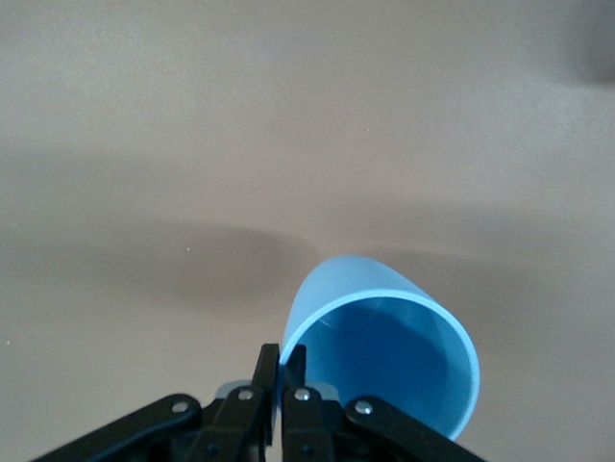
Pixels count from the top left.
pixel (288, 229) depth (m): 0.317
lens-to-pixel (197, 228) distance (m): 0.318
depth reading for pixel (549, 348) (m): 0.341
sensor-to-pixel (87, 189) distance (m): 0.311
